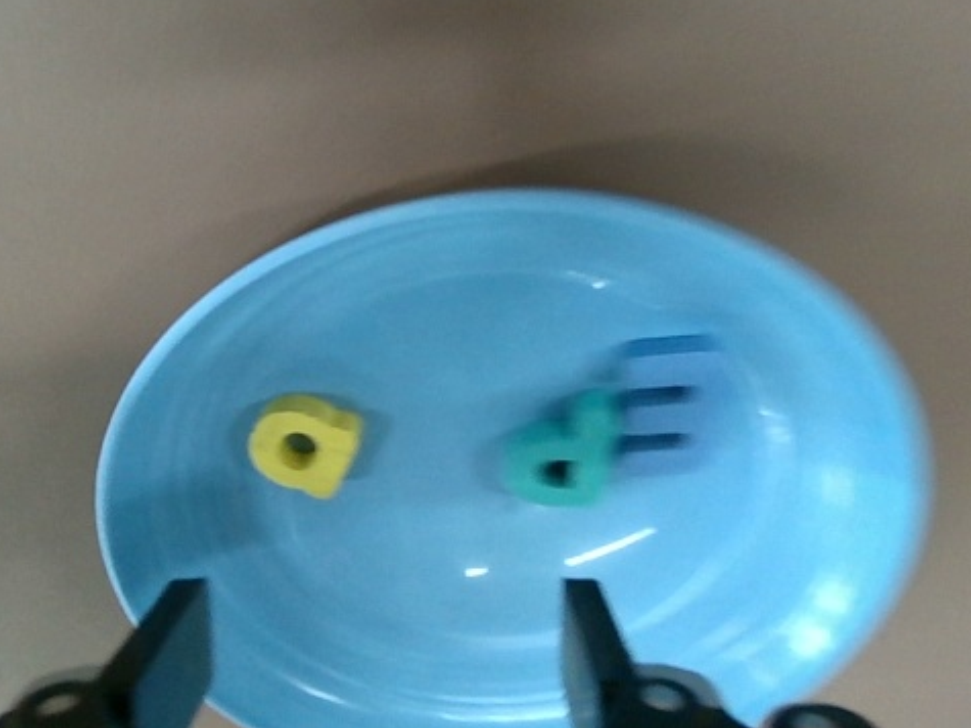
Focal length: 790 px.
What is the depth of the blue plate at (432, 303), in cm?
18.4
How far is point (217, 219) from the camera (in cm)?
17.6
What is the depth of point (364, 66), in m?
0.160
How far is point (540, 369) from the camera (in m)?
0.188
